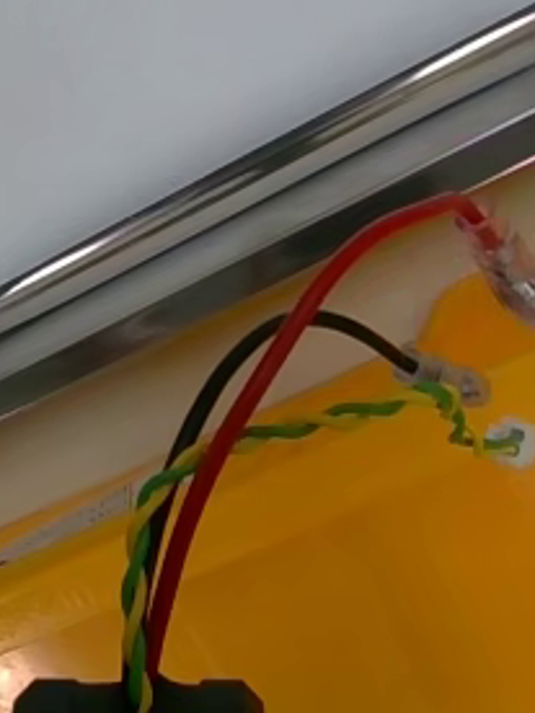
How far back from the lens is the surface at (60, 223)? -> 26.4 centimeters
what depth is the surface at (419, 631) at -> 31.8 centimeters
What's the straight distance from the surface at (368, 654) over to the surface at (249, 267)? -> 13.9 centimeters
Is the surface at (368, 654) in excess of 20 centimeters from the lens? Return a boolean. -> True
